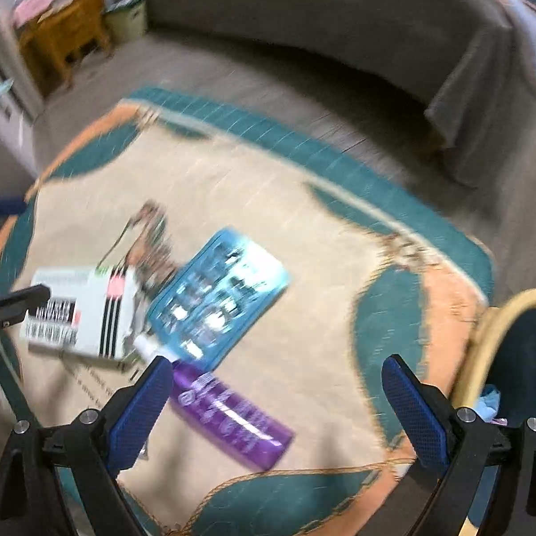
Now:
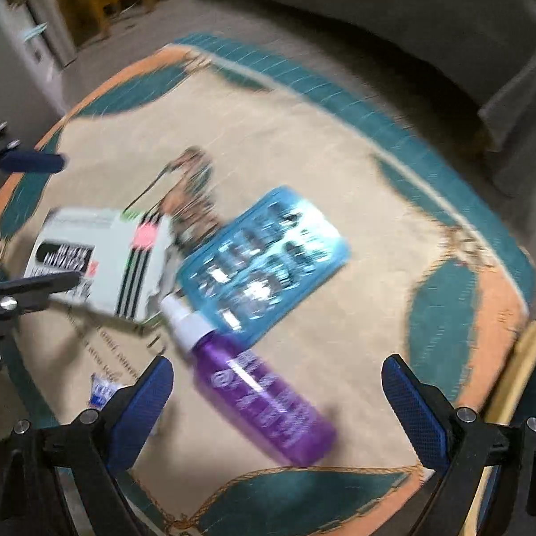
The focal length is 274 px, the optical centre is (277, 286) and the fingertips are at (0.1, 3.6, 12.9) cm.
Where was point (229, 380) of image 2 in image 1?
[193, 399]
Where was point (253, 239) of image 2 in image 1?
[204, 278]
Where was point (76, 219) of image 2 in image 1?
[58, 277]
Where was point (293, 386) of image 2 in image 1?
[249, 399]
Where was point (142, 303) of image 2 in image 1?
[119, 343]
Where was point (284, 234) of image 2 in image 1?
[229, 271]
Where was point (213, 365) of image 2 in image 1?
[180, 388]
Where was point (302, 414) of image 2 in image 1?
[257, 422]
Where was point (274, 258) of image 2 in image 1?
[222, 292]
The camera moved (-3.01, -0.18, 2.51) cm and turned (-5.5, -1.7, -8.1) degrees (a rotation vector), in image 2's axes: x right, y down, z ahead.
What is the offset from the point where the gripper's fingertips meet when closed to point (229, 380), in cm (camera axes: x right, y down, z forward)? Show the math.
In image 1: (193, 399)
Lens distortion: too large to triangulate
Depth ≈ 13.0 cm
Right of the camera ≈ -2.4 cm
Down from the camera ≈ 4.7 cm
Offset = (right, down, depth) − fingertips = (-2.4, 4.7, 13.0) − (0.1, 3.6, 12.9) = (-2.5, 1.1, 0.1) cm
If I closed now, would that point be between the fingertips? maybe
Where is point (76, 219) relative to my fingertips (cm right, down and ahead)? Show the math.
In image 1: (58, 277)
Lens distortion: too large to triangulate
Depth ≈ 16.0 cm
Right of the camera ≈ -15.0 cm
Down from the camera ≈ -5.0 cm
Offset = (right, down, depth) − fingertips = (-15.0, -5.0, 16.0) − (0.1, 3.6, 12.9) = (-15.1, -8.6, 3.1) cm
If I closed now, would that point be between the fingertips? no
